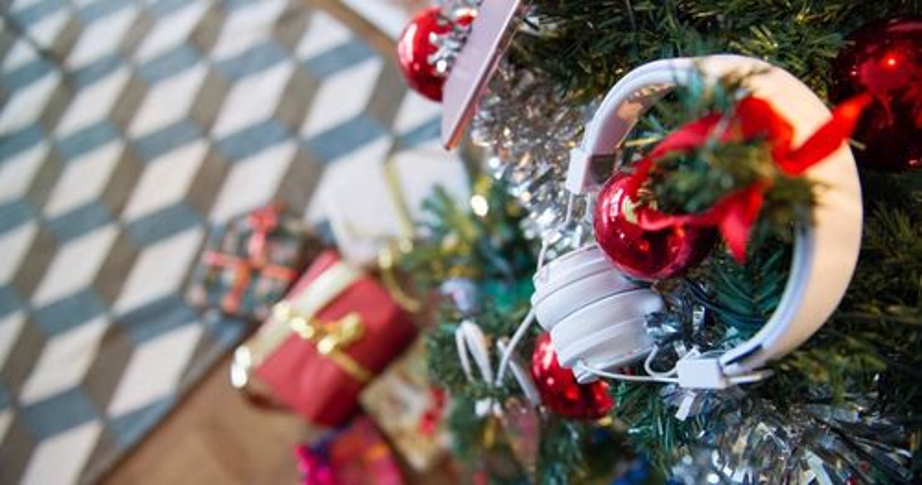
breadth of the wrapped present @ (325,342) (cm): 18.1
